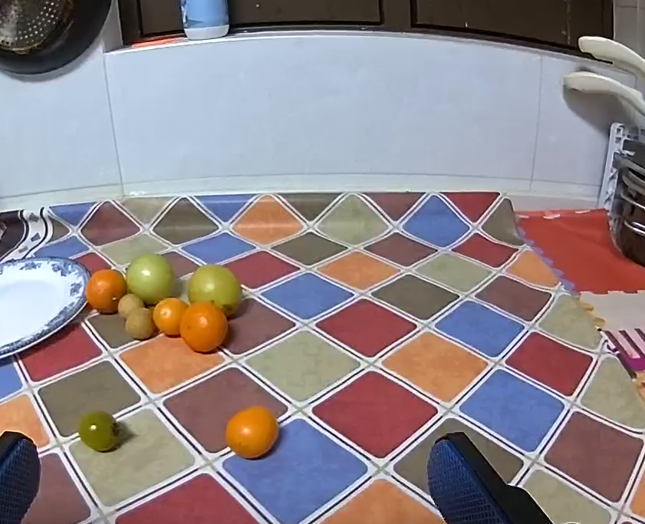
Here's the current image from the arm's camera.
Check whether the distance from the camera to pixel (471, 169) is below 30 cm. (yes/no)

no

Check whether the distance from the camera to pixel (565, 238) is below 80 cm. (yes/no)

yes

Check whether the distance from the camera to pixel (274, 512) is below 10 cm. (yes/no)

no

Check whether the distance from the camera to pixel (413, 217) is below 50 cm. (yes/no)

no

